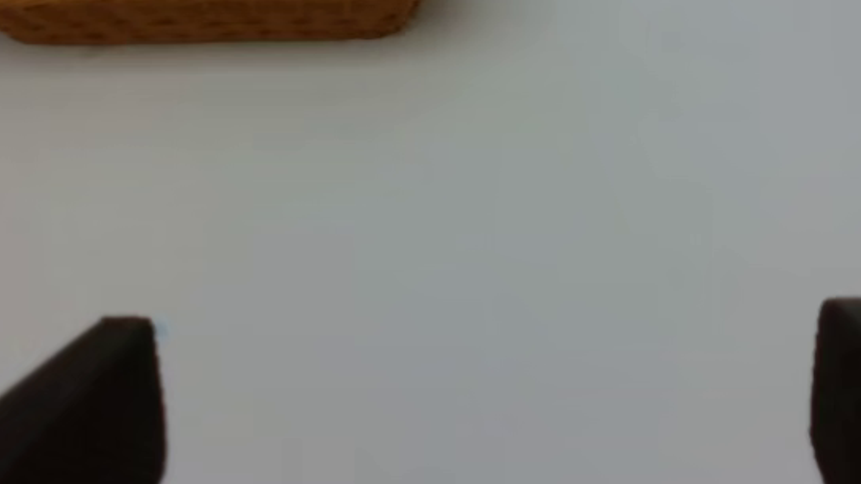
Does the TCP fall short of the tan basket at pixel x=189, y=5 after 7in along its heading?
yes
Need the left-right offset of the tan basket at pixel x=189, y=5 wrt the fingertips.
Something like 14.3cm left.
